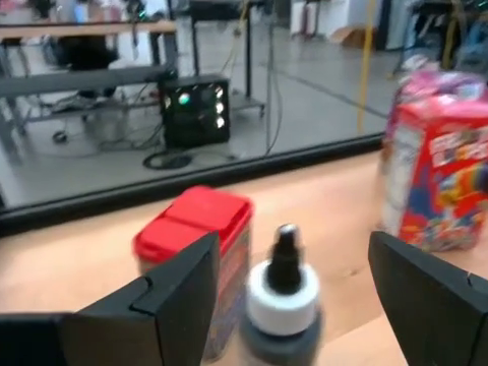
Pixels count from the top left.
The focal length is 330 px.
The red-lidded tin at (200, 215) lies to the gripper's left.
Centering the claw on the small dark bottle at (283, 295) means moving it 0.002 metres left and 0.027 metres down.
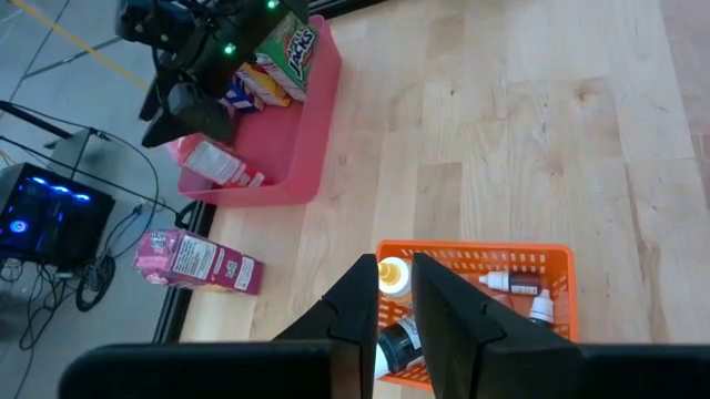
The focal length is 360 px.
The small bottle at (217, 164) lies to the gripper's left.
Centering the claw on the green box at (291, 47) means moving it 0.094 metres left and 0.086 metres up.
